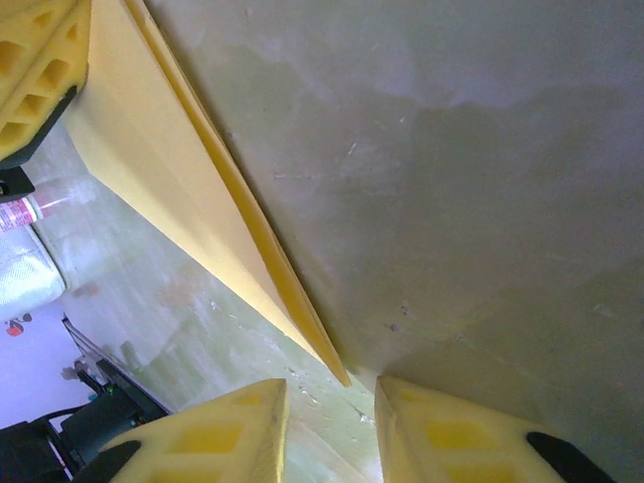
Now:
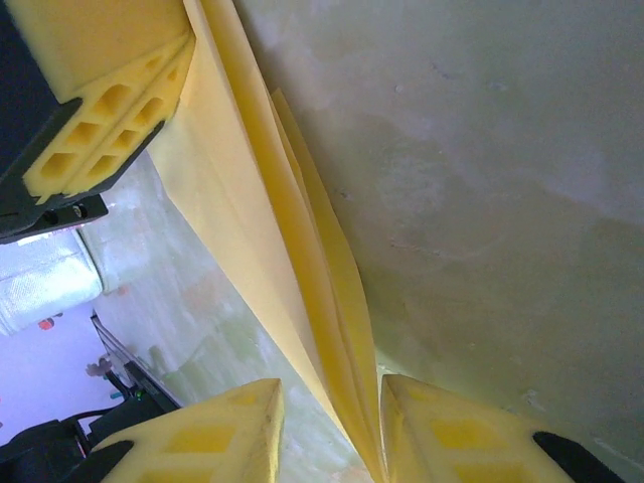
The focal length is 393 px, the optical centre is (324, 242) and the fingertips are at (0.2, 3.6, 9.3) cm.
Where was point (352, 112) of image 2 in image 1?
[221, 44]
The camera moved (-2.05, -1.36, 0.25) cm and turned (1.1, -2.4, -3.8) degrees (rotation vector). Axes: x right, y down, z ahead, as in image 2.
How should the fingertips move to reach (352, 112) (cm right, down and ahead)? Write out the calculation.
Match in image 1: (221, 44)
Lens distortion: small
Corrected for the turn = (221, 44) rotated by (-1.1, 2.4, 3.8) degrees = (252, 49)
Parallax in x = 252 - 352 = -100 px
Pixels from centre = 252 - 324 = -72 px
Depth = (focal length * move right - pixels from centre * move ahead) / parallax = (393 * (-2.05) - (-72) * 0.25) / (-100) = (-805.65 - (-18)) / (-100) = -787.65 / (-100) = 7.9 cm
Right of the camera = (x - centre x) * depth / focal length = (352 - 324) * 7.9 / 393 = 0.6 cm
Down from the camera = (y - centre y) * depth / focal length = (112 - 242) * 7.9 / 393 = -2.6 cm
From the fingertips = (right, down, depth) - fingertips = (0.6, -2.6, 7.9) - (0.2, 3.6, 9.3) = (0.4, -6.2, -1.4) cm
Between the fingers? no
